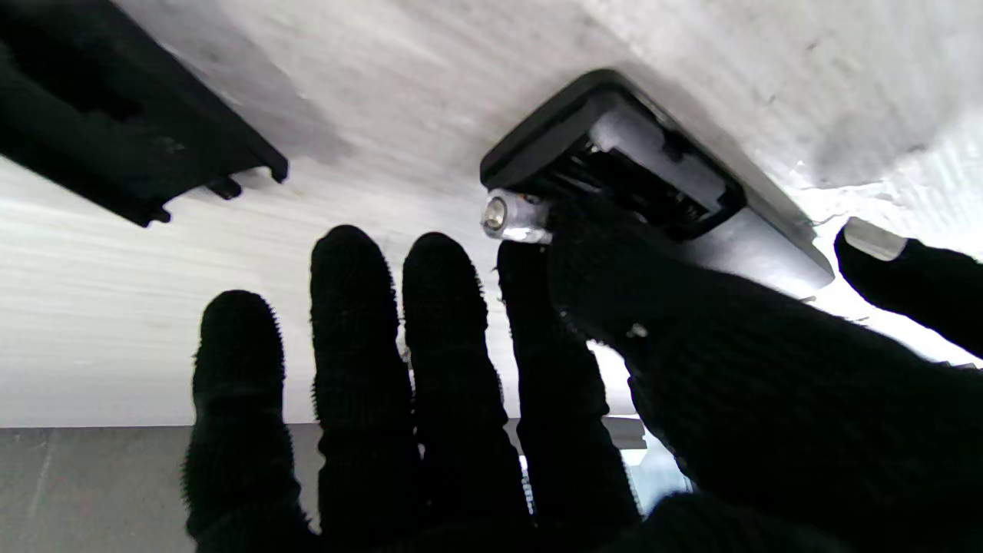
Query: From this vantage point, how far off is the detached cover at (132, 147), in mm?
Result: 76 millimetres.
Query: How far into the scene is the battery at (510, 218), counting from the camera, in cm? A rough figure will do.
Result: 9 centimetres.
